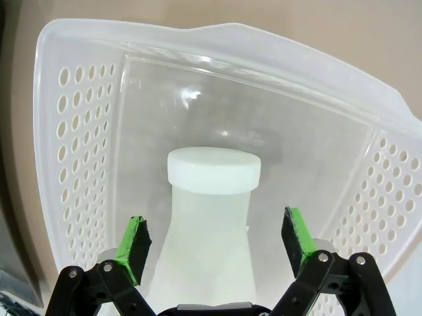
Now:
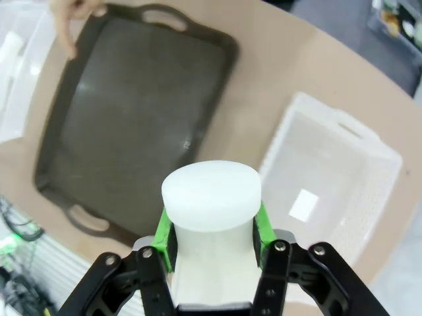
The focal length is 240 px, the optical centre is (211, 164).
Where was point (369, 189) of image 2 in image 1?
[369, 203]
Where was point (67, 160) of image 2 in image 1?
out of view
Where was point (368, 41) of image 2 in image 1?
out of view
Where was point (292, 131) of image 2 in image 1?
[144, 105]
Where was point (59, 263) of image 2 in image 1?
hidden
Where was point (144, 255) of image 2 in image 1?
on the gripper
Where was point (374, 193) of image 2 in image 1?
[378, 220]
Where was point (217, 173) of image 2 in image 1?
moved
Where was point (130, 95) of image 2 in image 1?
out of view
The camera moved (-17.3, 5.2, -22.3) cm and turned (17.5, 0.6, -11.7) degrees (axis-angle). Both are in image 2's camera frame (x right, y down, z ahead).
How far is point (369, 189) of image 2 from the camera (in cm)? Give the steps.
In image 1: (369, 203)
Lens distortion: too large to triangulate
Estimated depth ≈ 35.6 cm
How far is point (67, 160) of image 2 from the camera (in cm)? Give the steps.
In image 1: out of view, so can't triangulate
Estimated depth ≈ 39.4 cm
